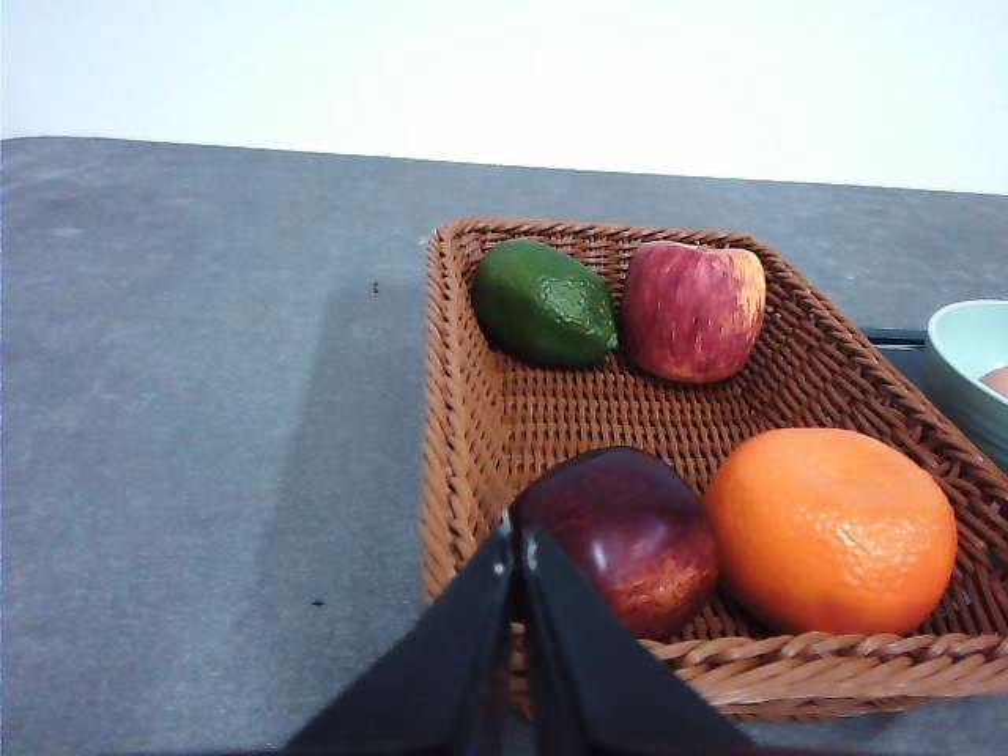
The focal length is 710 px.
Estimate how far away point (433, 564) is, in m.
0.19
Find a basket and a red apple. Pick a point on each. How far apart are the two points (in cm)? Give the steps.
Basket: at (506, 418), depth: about 33.6 cm
Red apple: at (690, 314), depth: about 33.6 cm
Difference in the image plane: about 9.9 cm
Depth difference = 33.6 - 33.6 = 0.0 cm
Total distance = sqrt(difference in the image plane^2 + depth difference^2) = sqrt(9.9^2 + 0.0^2) = 9.9 cm
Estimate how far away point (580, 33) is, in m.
0.65
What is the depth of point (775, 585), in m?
0.22
